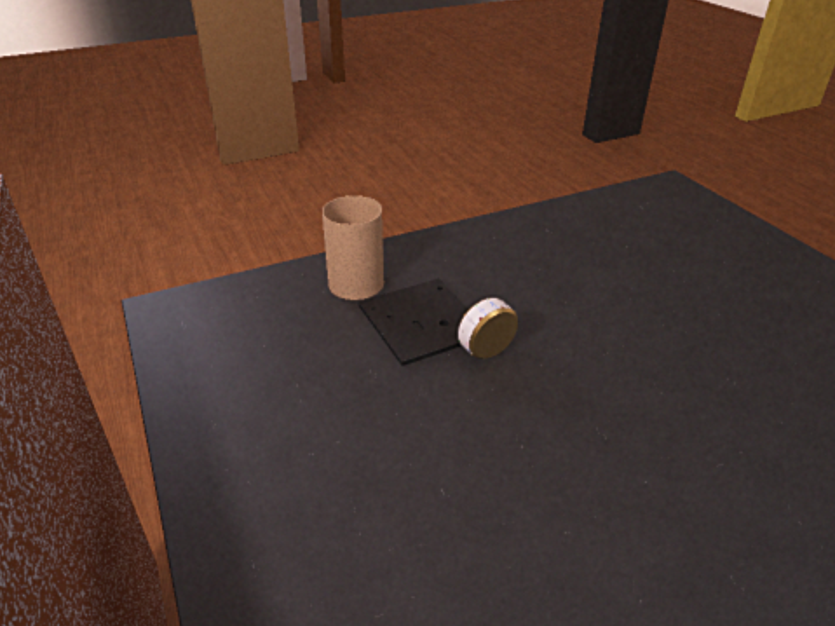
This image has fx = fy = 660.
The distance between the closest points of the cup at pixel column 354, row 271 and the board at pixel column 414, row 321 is 13 millimetres.
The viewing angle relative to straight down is 52 degrees.
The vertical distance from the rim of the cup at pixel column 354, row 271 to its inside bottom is 133 millimetres.
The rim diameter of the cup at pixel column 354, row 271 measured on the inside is 89 millimetres.
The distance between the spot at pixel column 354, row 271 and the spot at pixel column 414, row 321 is 123 millimetres.
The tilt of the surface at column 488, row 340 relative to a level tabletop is 90 degrees.
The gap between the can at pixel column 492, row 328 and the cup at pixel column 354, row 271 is 191 millimetres.
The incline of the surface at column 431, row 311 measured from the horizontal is 0 degrees.
